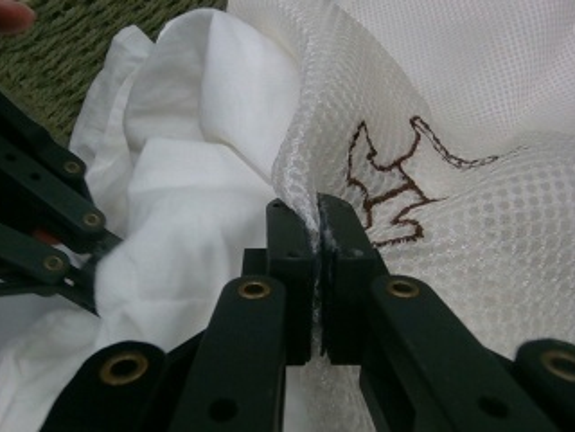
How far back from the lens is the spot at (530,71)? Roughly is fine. The z-distance from the camera to the spot at (530,71) is 232mm.
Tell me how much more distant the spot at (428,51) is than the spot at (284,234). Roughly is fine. The camera's distance to the spot at (428,51) is greater than its distance to the spot at (284,234) by 158mm.
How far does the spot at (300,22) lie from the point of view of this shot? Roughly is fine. Measured from the camera, the spot at (300,22) is 144mm away.
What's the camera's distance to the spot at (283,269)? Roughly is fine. Looking through the camera, the spot at (283,269) is about 78mm away.
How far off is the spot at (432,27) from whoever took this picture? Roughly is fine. The camera sees the spot at (432,27) at a depth of 244mm.
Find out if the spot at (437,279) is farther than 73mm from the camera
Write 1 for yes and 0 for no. 1
